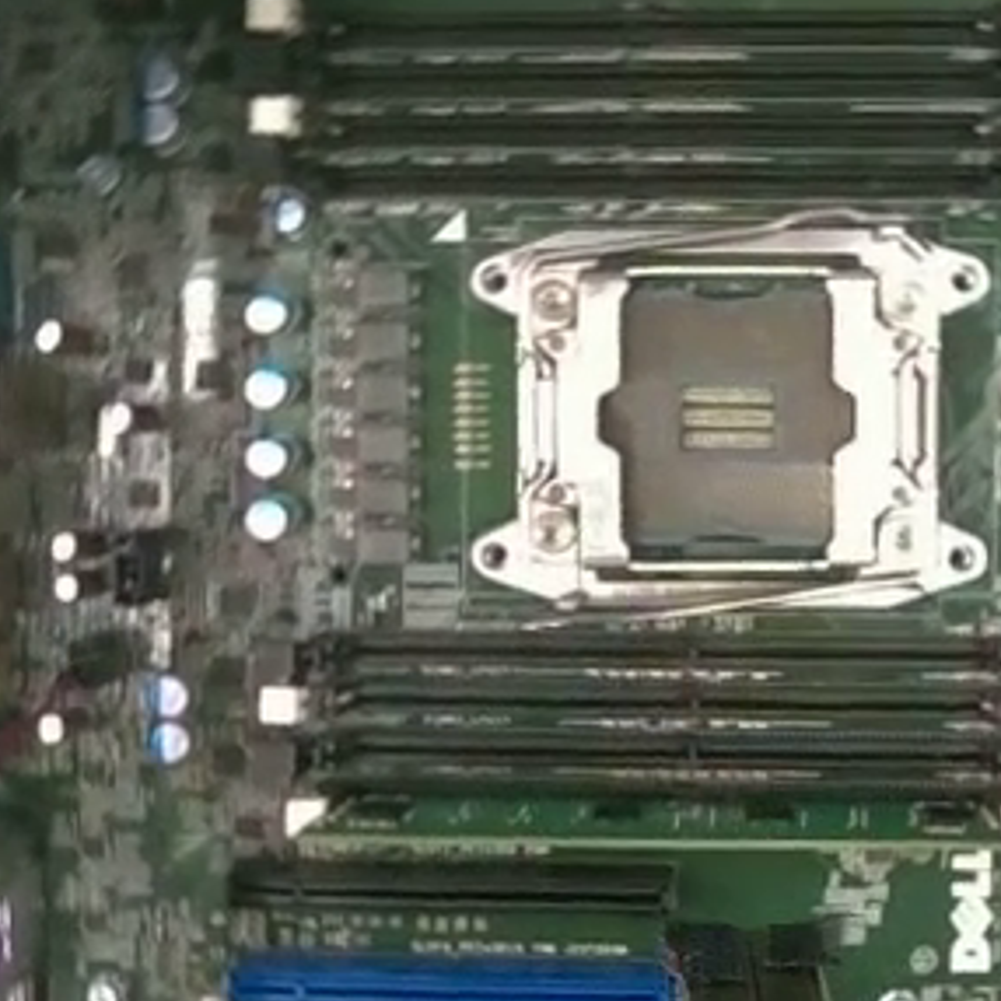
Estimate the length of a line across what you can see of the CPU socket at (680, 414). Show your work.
True size ≈ 8.3 cm
Edges: (519, 414), (936, 414)
Apparent size = 936 - 519 = 417 px
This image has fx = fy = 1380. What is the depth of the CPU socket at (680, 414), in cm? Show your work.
Depth = focal length · true size / apparent size = 1380 · 8.3 / 417 = 27.5 cm
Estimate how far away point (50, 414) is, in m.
0.28
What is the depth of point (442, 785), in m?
0.28
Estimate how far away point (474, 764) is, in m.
0.28
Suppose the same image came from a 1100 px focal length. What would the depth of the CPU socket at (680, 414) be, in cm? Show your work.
Depth = focal length · true size / apparent size = 1100 · 8.3 / 417 = 21.9 cm
